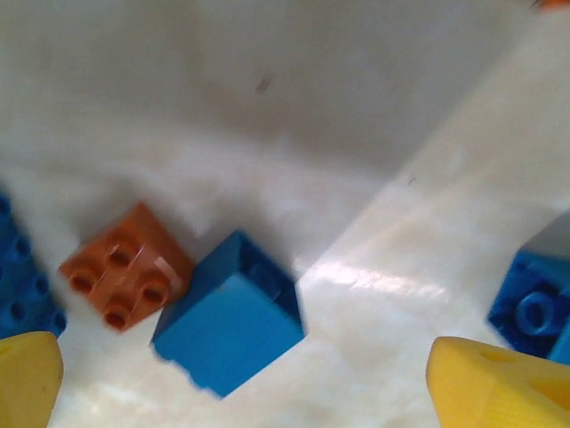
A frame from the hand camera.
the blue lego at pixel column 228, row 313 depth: 0.12m
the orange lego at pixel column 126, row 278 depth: 0.13m
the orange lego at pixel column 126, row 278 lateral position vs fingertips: left: 0.04m
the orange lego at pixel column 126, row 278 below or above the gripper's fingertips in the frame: above
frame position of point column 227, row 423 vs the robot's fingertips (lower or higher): lower
